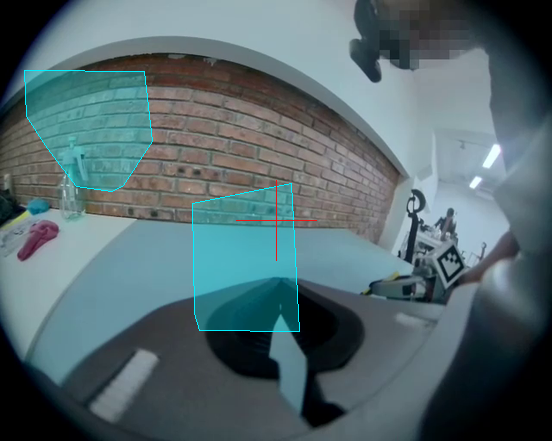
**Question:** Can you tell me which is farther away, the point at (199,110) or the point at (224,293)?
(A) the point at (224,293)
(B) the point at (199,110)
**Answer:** (B)

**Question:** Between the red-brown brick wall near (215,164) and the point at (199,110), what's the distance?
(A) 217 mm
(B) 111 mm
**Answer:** (A)

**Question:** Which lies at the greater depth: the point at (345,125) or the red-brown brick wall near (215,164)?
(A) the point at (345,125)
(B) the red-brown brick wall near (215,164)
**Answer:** (A)

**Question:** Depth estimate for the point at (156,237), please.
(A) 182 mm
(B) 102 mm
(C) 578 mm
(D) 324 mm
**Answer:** (D)

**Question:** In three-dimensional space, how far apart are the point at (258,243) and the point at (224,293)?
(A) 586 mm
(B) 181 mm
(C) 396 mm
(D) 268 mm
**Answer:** (C)

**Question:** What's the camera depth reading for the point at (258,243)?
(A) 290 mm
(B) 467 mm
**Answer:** (B)

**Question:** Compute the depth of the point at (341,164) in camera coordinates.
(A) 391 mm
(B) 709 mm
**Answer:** (B)

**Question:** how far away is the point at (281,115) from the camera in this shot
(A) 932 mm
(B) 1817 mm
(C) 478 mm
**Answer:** (C)

